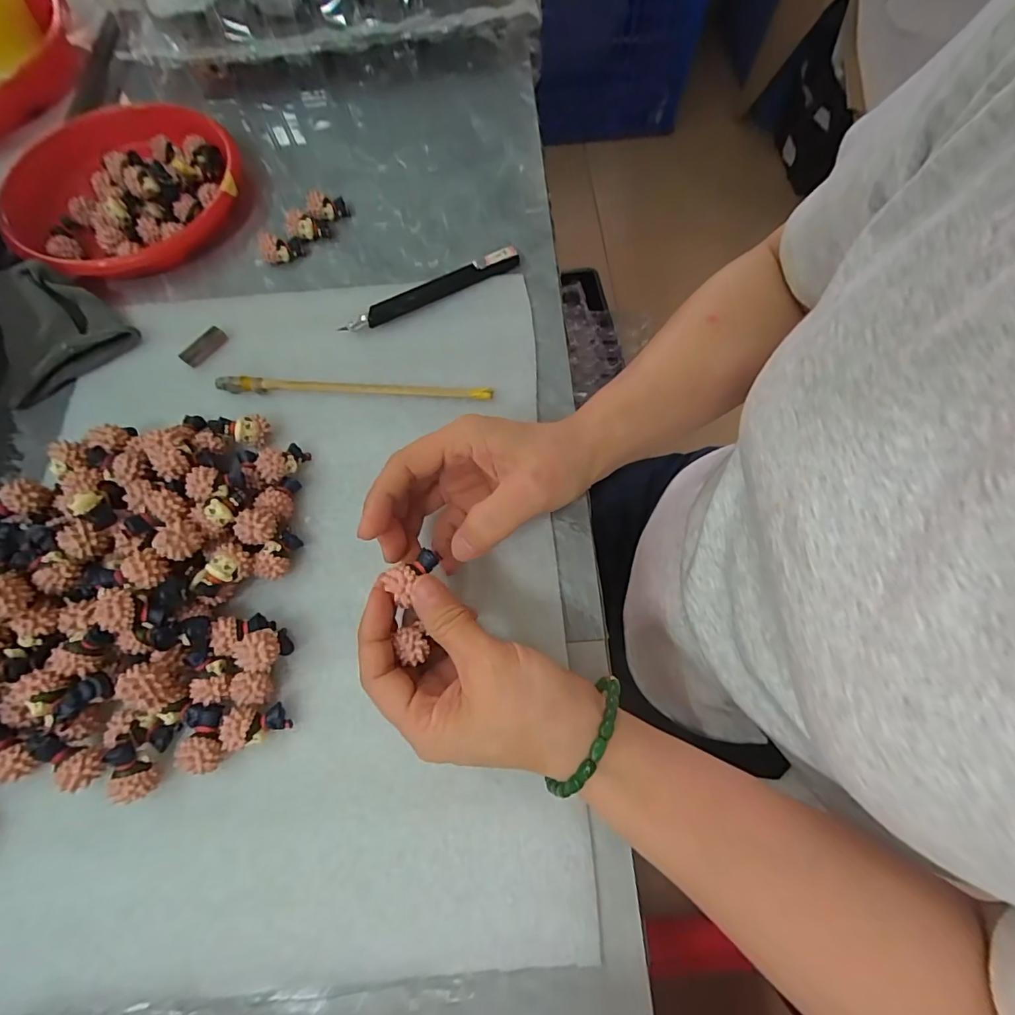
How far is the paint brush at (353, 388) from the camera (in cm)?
32.7
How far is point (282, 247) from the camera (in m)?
0.364
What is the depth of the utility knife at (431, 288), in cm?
35.6
